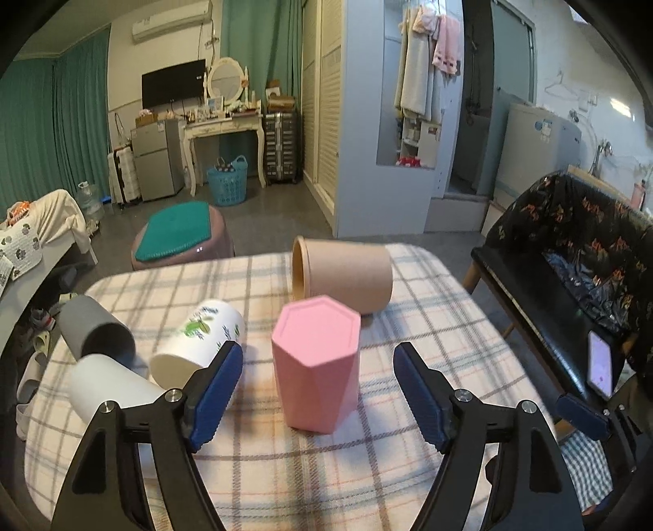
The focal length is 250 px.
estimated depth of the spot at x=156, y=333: 24.4 centimeters
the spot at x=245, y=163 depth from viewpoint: 185.4 centimeters
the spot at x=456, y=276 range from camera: 120.5 centimeters
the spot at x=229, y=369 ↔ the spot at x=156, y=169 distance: 267.6 centimeters
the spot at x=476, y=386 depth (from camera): 19.5 centimeters
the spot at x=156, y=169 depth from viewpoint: 194.8 centimeters
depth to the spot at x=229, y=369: 9.5 centimeters
